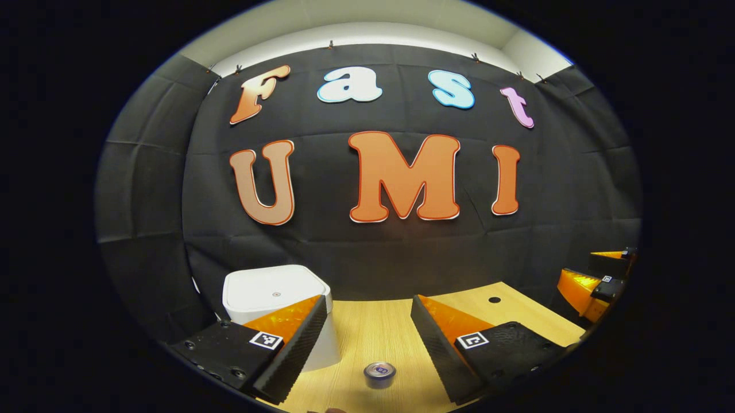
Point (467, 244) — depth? 62 centimetres, roughly.
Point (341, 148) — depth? 56 centimetres, roughly.
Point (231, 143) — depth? 55 centimetres, roughly.
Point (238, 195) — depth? 60 centimetres, roughly.
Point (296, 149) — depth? 56 centimetres, roughly.
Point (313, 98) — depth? 55 centimetres, roughly.
